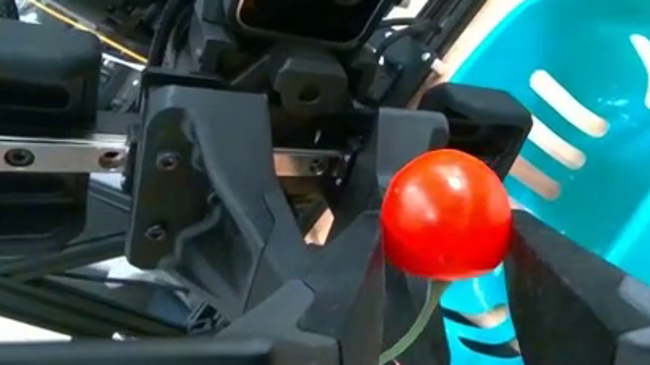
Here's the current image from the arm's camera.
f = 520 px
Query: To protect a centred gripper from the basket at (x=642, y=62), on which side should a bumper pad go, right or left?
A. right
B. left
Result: A
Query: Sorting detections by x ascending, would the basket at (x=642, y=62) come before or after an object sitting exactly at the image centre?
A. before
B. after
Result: B
